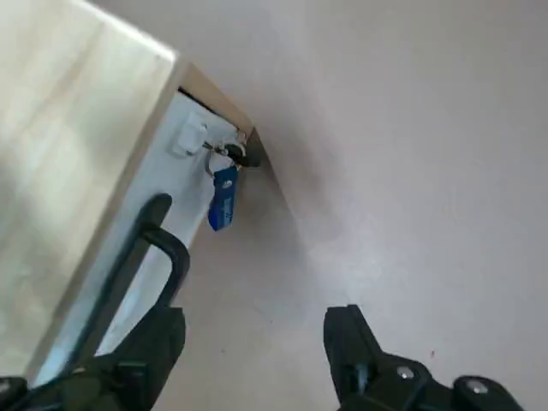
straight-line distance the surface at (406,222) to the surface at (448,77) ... 14.4 cm
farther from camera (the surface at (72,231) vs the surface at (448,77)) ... The surface at (448,77)
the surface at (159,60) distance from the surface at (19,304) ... 12.3 cm
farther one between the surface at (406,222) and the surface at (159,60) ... The surface at (406,222)
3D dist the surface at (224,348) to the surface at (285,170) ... 20.6 cm
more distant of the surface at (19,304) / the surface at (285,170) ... The surface at (285,170)
